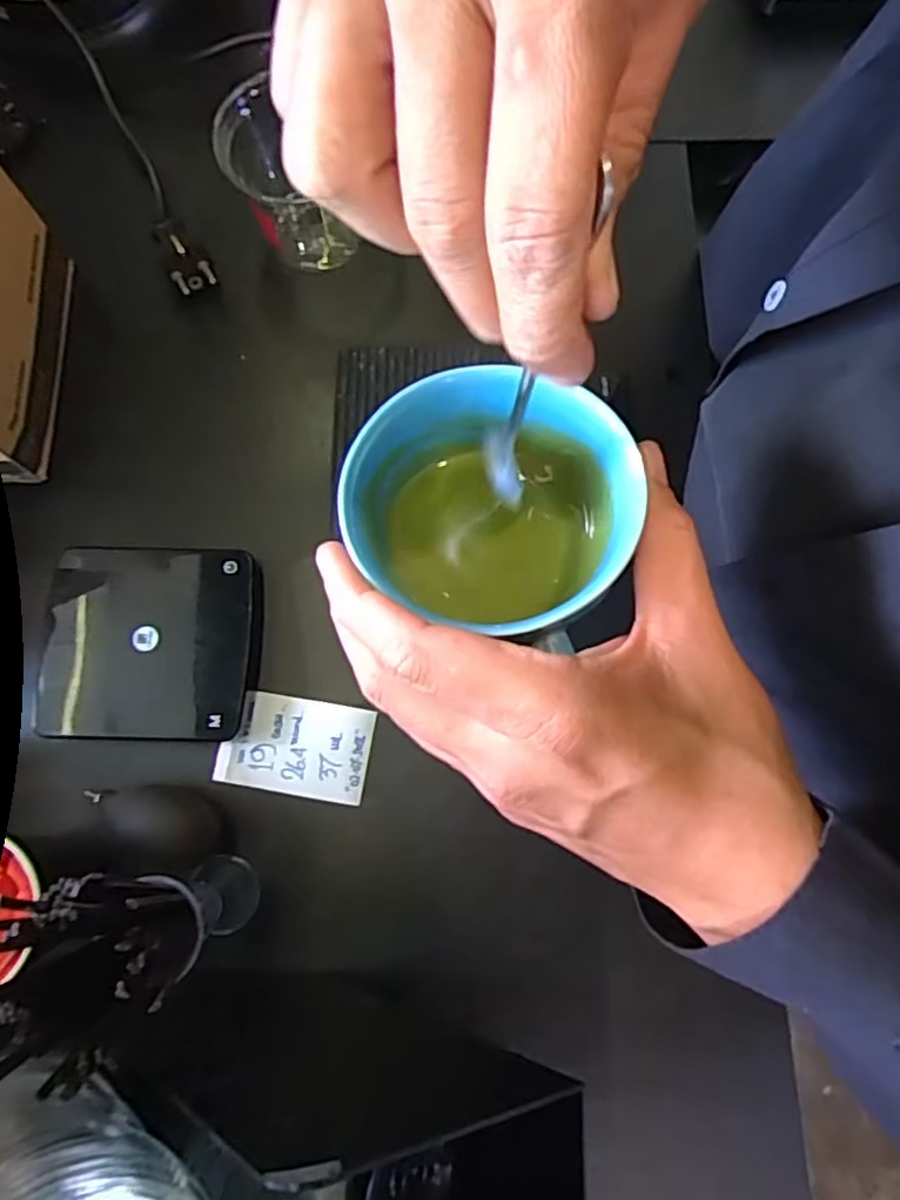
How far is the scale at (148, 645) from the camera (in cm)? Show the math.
Endpoints: (41, 652), (261, 650)
Real span ≈ 13.4 cm
Span in pixels = √((261 - 41)² + (652 - 650)²) = 220 px
Focal length ≈ 710 px
Distance = focal length · real span / span in pixels = 710 · 13.4 / 220 = 43.2 cm
